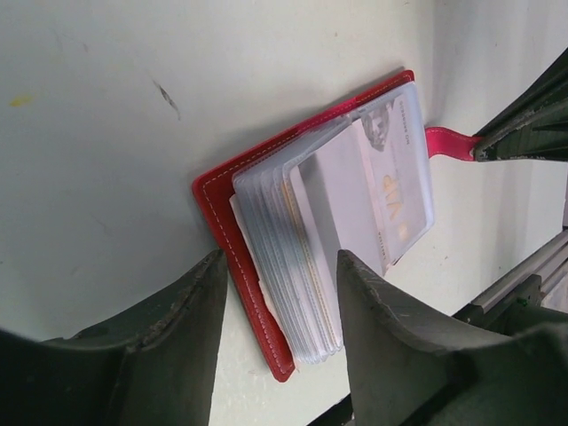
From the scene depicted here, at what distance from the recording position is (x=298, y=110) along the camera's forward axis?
0.172 m

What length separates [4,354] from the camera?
0.116 feet

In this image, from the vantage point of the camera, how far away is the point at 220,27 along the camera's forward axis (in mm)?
141

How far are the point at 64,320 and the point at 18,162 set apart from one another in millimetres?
49

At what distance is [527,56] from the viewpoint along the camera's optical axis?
37.3 cm

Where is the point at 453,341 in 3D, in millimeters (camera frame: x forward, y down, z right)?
(64, 22, 29)

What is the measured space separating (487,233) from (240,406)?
0.286m

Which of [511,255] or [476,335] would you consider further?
[511,255]

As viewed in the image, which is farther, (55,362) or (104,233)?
(104,233)

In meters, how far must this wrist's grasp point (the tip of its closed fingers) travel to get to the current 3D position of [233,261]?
0.019

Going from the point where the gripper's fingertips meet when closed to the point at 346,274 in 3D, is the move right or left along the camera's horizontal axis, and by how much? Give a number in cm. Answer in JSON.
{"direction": "right", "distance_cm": 2.1}

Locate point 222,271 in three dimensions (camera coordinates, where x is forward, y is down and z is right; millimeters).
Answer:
(130, 20, -21)

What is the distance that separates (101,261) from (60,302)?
0.054 ft

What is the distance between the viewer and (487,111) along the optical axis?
319mm

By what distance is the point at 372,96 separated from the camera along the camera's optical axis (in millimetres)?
203

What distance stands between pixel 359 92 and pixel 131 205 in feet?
0.434

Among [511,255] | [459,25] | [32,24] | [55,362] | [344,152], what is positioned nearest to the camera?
[55,362]

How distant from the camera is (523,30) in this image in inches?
13.99

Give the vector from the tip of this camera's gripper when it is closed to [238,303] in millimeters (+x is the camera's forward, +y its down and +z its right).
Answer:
(13, 20, -18)

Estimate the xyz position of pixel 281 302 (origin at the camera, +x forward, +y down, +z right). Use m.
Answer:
(0.158, 0.037, -0.001)

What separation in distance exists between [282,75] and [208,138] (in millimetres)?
47

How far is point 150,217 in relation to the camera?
0.431 ft

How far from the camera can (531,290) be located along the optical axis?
43.9cm

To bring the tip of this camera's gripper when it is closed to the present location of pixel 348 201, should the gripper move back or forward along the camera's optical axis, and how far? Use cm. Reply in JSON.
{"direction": "forward", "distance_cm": 2.5}

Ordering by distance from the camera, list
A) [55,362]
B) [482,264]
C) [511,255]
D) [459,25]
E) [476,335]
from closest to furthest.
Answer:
[55,362] < [476,335] < [459,25] < [482,264] < [511,255]

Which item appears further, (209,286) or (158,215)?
(158,215)

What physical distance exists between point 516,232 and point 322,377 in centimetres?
31.7
